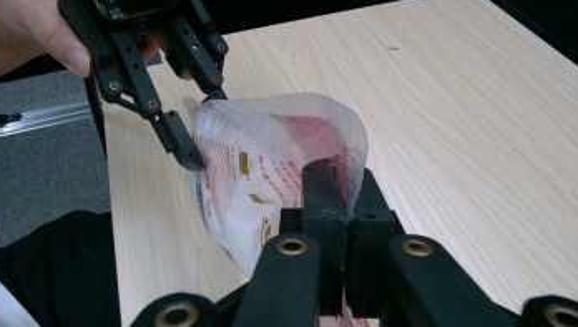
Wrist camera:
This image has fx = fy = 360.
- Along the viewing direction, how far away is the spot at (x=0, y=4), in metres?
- about 0.252 m
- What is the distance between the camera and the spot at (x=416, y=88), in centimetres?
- about 44.1 cm
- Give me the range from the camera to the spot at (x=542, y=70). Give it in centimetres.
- about 46.1 cm
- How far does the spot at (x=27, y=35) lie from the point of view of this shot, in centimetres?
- about 26.4 cm
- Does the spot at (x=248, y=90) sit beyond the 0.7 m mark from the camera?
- no
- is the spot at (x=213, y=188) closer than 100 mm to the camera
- no
